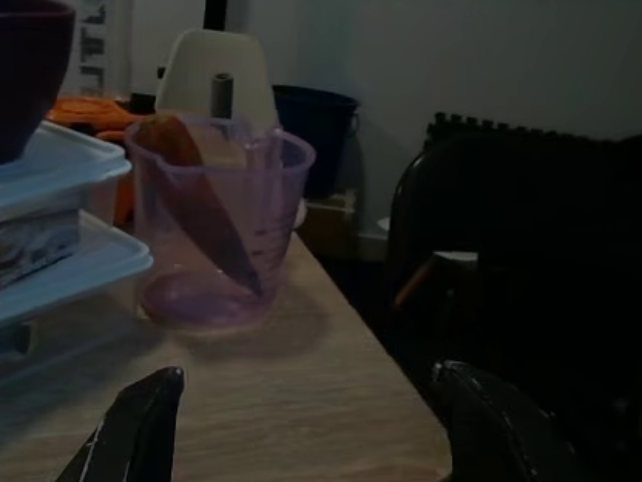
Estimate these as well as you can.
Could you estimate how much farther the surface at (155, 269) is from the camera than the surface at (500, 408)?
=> Along the optical axis, the surface at (155, 269) lies beyond the surface at (500, 408) by 10 inches.
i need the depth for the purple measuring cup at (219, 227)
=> The range from the camera to the purple measuring cup at (219, 227) is 13 inches.
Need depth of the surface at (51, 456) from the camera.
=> From the viewpoint of this photo, the surface at (51, 456) is 10 inches away.
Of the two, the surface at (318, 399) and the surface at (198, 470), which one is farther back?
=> Checking the surface at (318, 399) against the surface at (198, 470), the farther from the camera turns out to be the surface at (318, 399).
